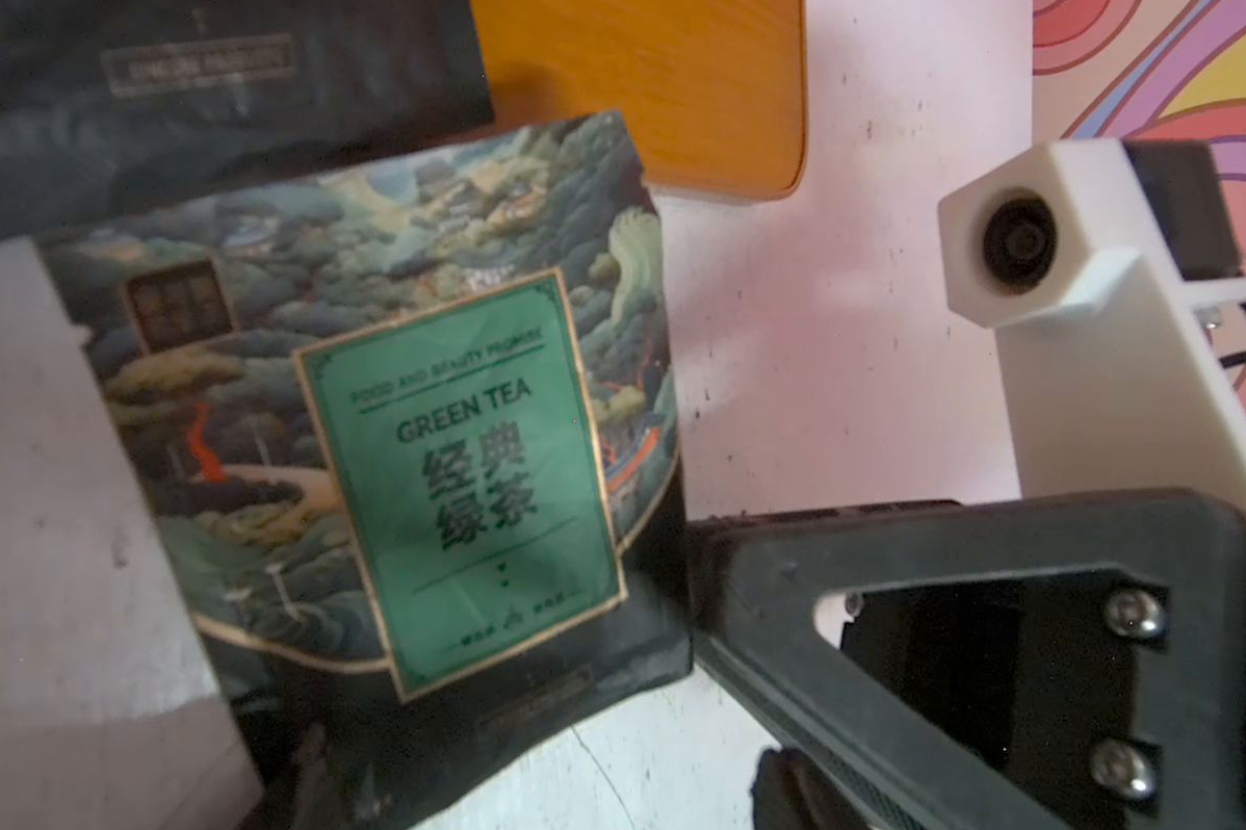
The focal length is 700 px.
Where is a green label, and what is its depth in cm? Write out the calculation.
Location: (449, 396)
Edges: (426, 314), (528, 642)
Apparent size = sqrt((528 - 426)^2 + (642 - 314)^2) = 343 px
Actual size ≈ 4.7 cm
Distance = focal length * actual size / apparent size = 700 * 4.7 / 343 = 9.6 cm
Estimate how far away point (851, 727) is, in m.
0.10
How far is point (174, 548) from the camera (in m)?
0.08
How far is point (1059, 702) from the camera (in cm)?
11.2
